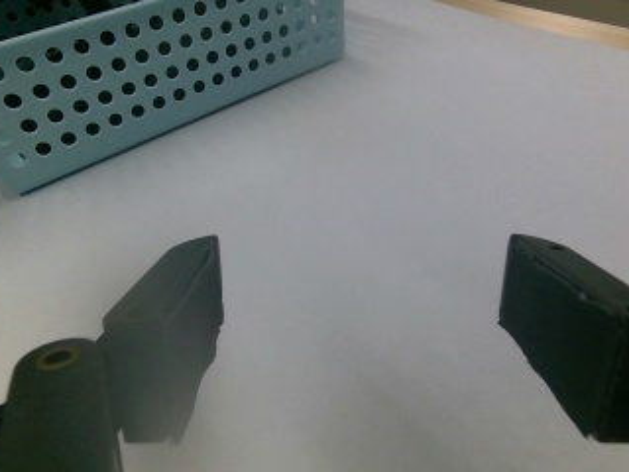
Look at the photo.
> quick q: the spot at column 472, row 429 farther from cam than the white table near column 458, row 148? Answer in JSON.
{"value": false}
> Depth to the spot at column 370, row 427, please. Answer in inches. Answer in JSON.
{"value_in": 5.8}
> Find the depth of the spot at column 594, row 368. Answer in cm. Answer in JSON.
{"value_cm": 7.0}
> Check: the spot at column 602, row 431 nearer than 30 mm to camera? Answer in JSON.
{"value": false}
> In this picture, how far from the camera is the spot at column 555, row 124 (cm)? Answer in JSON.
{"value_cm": 26.2}
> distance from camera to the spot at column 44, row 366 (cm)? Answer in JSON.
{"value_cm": 6.3}
